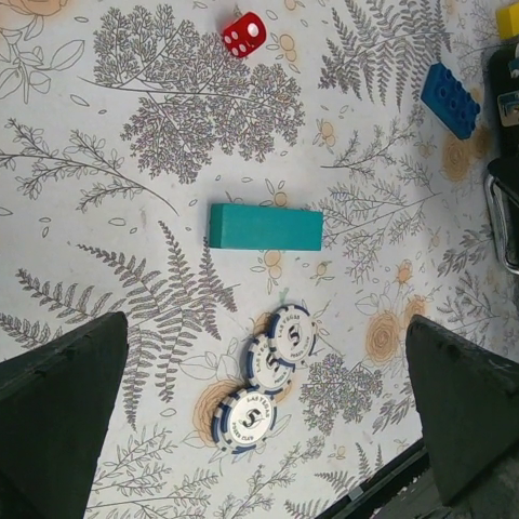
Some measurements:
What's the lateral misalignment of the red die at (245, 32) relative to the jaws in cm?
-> left 1.1 cm
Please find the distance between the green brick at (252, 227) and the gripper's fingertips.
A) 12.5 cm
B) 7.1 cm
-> A
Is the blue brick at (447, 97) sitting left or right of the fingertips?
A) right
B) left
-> A
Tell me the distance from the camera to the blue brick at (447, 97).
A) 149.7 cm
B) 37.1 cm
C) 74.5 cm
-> B
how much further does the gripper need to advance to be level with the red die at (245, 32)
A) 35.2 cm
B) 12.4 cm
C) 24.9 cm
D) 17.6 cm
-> D
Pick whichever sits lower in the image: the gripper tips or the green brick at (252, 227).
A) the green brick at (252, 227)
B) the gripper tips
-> B
